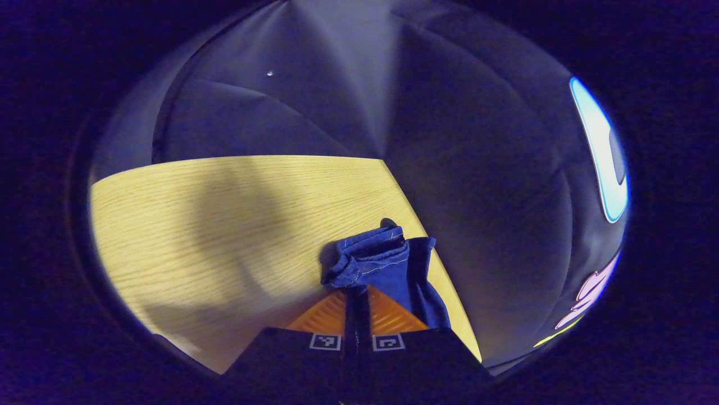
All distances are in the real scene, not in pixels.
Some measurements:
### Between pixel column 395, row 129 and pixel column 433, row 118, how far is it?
About 9.1 centimetres.

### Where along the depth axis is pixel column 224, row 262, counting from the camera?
About 10.5 centimetres.

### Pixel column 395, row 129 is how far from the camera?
About 34.0 centimetres.

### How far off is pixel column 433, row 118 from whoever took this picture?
About 27.1 centimetres.

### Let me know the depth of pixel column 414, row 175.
About 35.8 centimetres.

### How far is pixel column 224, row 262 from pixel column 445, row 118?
About 37.4 centimetres.

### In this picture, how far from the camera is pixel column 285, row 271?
About 14.0 centimetres.

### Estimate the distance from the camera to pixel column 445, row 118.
About 25.6 centimetres.

